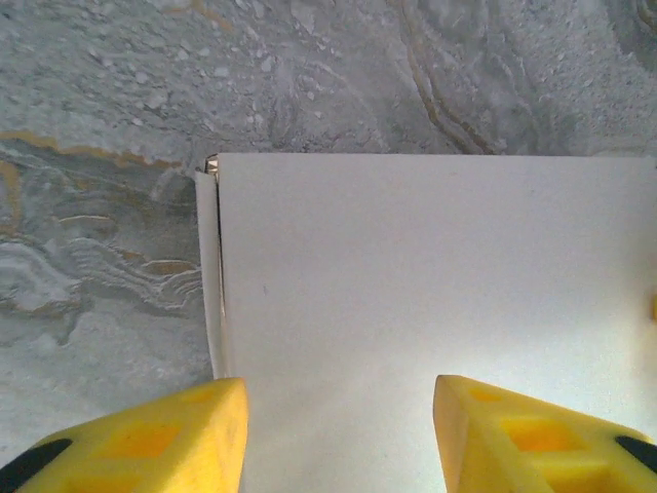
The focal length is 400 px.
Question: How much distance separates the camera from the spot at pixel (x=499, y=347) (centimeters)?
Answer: 15.6 cm

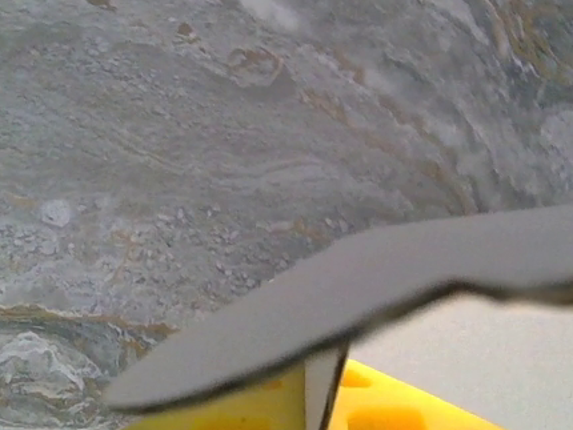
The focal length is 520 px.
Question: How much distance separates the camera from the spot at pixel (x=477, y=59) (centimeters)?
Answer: 22.8 cm

